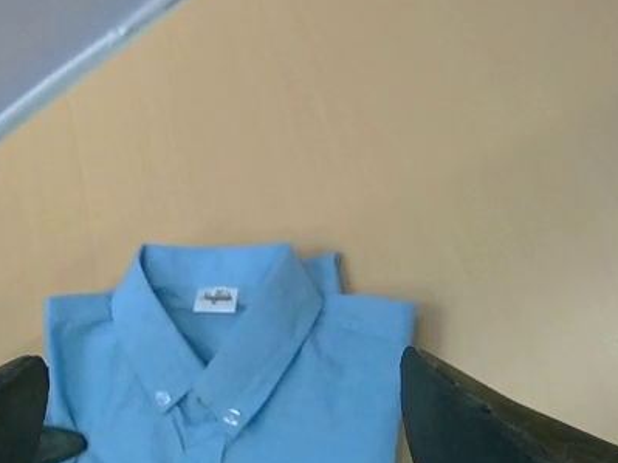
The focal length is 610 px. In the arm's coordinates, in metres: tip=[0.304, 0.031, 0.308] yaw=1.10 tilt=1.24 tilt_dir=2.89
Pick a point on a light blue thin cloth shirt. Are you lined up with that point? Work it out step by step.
Light blue thin cloth shirt: pixel (242, 431)
Where the gripper would land if lowered vertically: (486, 432)
Gap right in the picture: about -0.156 m
Gap up in the picture: about 0.007 m
Picture right, in the arm's axes = (cos(yaw), sin(yaw)) = (cos(1.10), sin(1.10)) = (0.454, 0.891)
Picture up, in the arm's axes = (-sin(yaw), cos(yaw)) = (-0.891, 0.454)
Move = gap right * picture right + gap up * picture up = -0.156 * (0.454, 0.891) + 0.007 * (-0.891, 0.454) = (-0.077, -0.136) m
Goal = tip + move = (0.304, 0.031) + (-0.077, -0.136) = (0.227, -0.105) m
Length of the move = sqrt((-0.077)^2 + (-0.136)^2) = 0.156 m
Lined up (within 0.02 m)? 0.156 >= 0.02, so no
